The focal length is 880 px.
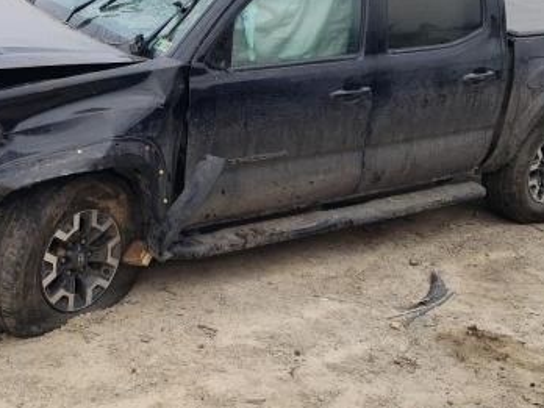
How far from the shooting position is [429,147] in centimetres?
535

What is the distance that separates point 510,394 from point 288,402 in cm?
101

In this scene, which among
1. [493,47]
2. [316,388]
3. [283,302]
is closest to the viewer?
[316,388]

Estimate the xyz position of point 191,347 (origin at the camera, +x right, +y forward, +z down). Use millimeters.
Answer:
(-372, 4077, 660)

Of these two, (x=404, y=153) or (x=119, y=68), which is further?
(x=404, y=153)

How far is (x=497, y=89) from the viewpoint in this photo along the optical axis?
560 centimetres

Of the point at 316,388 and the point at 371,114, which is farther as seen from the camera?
the point at 371,114

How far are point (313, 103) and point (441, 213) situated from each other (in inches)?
87.8

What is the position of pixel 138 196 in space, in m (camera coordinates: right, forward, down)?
(-0.63, 4.12, -0.04)

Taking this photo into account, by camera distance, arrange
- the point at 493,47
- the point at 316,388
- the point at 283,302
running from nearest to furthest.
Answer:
the point at 316,388
the point at 283,302
the point at 493,47

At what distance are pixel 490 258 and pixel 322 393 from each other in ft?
7.39

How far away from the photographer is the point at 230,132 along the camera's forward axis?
14.2ft

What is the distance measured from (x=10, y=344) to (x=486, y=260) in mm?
3096

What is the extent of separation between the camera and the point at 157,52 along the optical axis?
13.7 ft

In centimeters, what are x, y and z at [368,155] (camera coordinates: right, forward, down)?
(54, 502, -28)

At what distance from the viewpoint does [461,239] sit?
19.6 ft

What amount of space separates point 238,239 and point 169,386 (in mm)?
1012

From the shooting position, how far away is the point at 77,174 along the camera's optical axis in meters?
3.80

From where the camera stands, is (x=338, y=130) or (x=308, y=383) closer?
(x=308, y=383)

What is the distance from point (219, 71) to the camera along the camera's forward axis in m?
4.23

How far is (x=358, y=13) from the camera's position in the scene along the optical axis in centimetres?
483

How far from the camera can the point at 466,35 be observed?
5418 millimetres

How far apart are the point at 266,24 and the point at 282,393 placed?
1.84m
